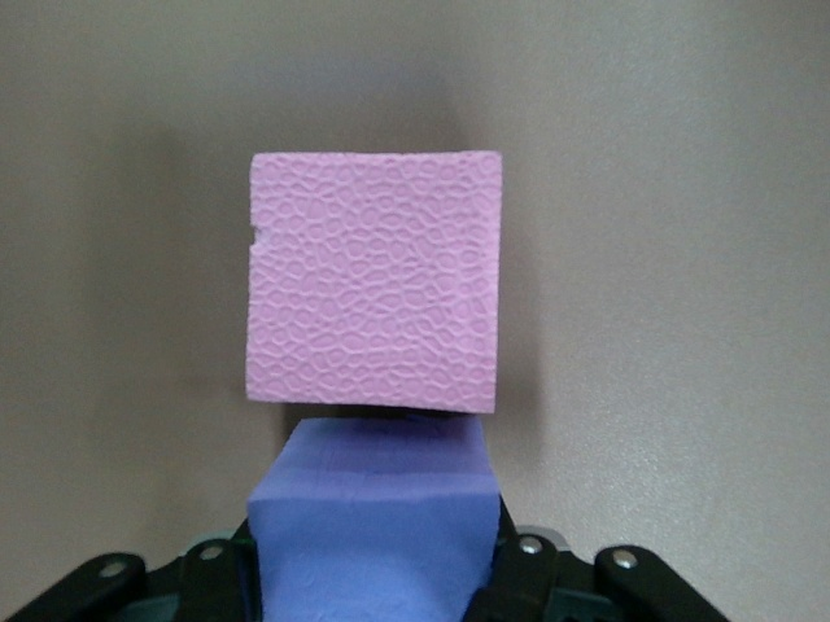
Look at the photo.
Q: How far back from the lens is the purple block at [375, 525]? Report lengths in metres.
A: 0.12
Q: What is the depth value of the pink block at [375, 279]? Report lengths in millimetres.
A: 118
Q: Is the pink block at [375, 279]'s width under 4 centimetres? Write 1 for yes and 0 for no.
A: 0
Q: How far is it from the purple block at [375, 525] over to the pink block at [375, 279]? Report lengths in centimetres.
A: 6
